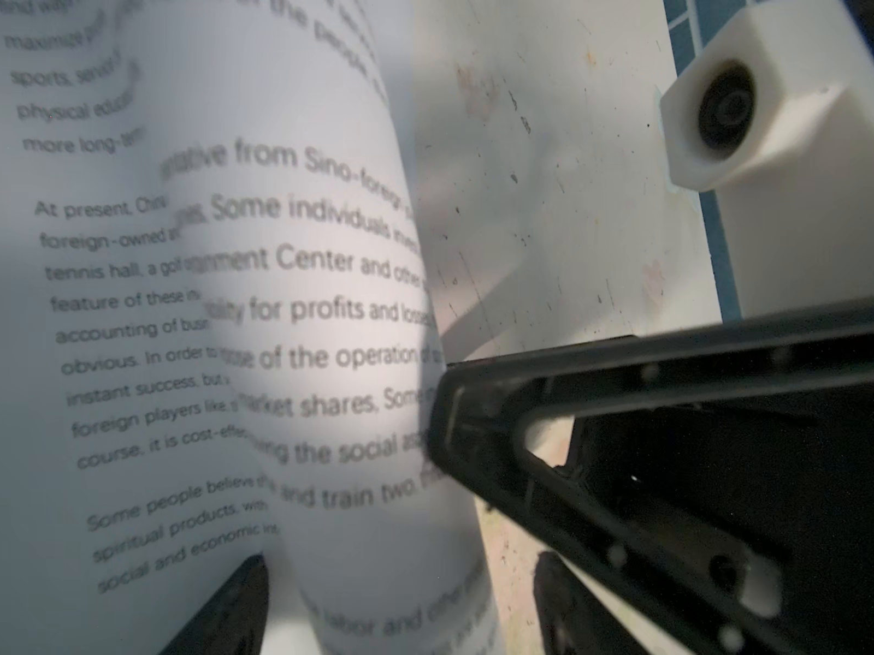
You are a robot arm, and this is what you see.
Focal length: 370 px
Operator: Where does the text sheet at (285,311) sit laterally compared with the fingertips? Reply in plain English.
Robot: The left/right gap between the gripper fingers and the text sheet at (285,311) measures 0.8 inches left.
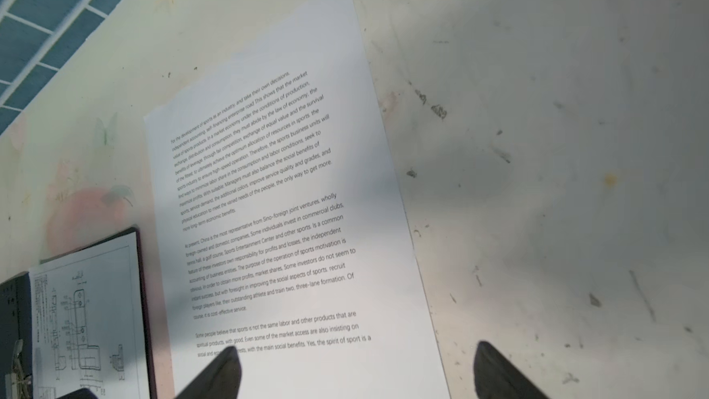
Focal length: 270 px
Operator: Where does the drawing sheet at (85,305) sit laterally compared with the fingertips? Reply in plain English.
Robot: The left/right gap between the gripper fingers and the drawing sheet at (85,305) measures 10.4 inches left.
